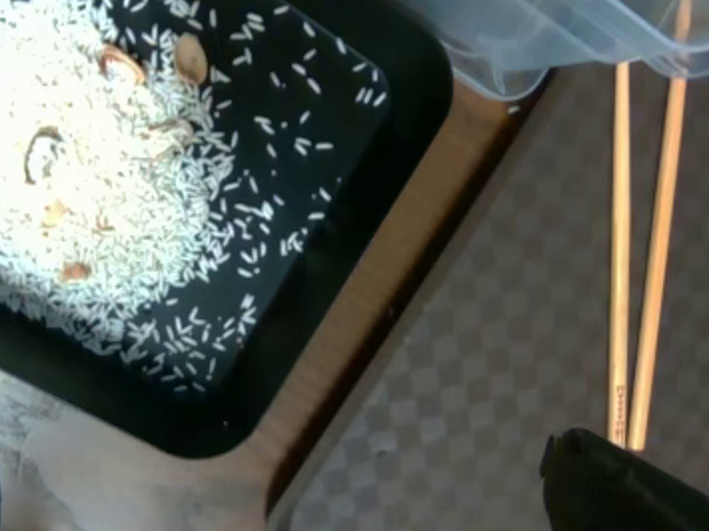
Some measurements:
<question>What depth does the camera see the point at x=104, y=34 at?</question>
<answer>24.1 centimetres</answer>
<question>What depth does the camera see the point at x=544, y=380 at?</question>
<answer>32.9 centimetres</answer>
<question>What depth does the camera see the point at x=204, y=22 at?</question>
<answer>25.3 centimetres</answer>
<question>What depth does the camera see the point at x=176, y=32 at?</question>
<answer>25.0 centimetres</answer>
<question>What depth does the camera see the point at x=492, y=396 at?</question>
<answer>32.2 centimetres</answer>
